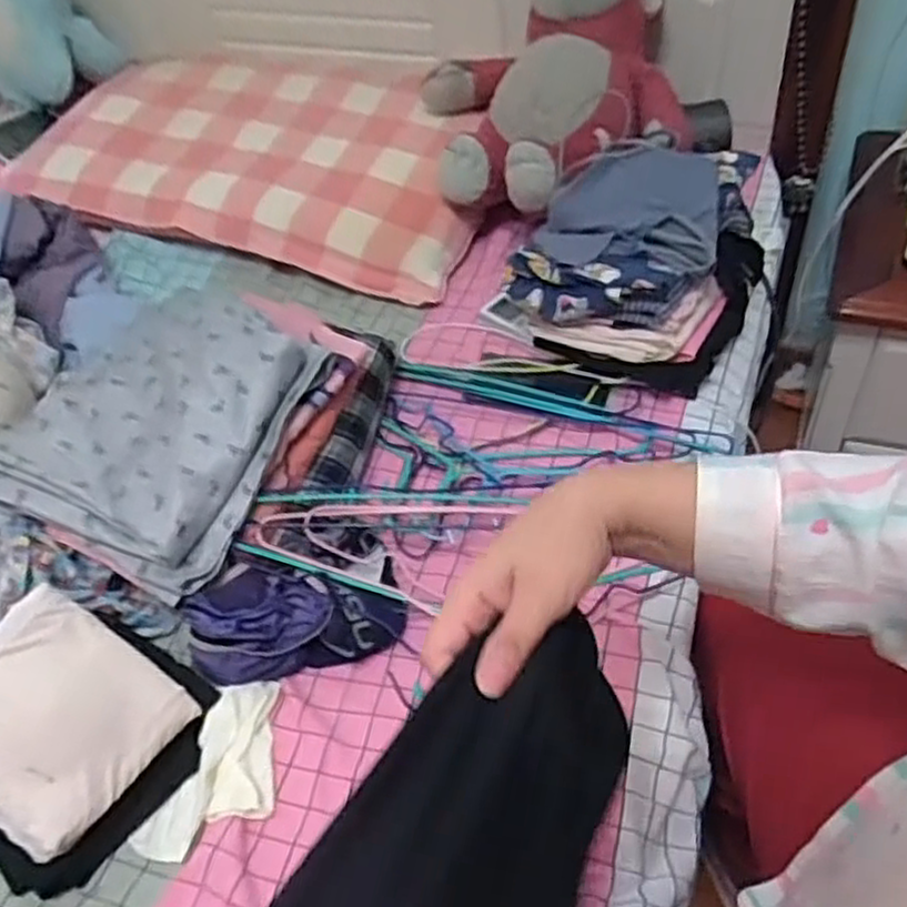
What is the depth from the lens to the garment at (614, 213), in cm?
88.3
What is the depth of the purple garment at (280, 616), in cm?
75.8
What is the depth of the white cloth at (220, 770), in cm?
69.6
